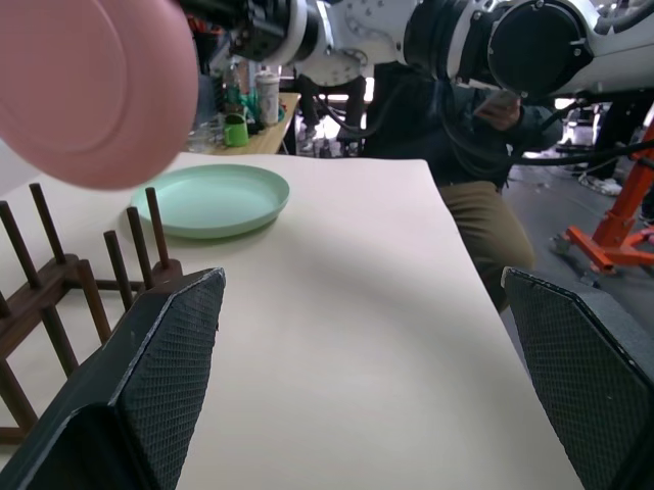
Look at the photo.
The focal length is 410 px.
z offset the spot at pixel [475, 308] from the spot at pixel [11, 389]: 138 millimeters
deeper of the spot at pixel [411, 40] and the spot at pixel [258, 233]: the spot at pixel [258, 233]
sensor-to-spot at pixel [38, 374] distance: 280 millimeters
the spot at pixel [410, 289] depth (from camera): 382 millimeters
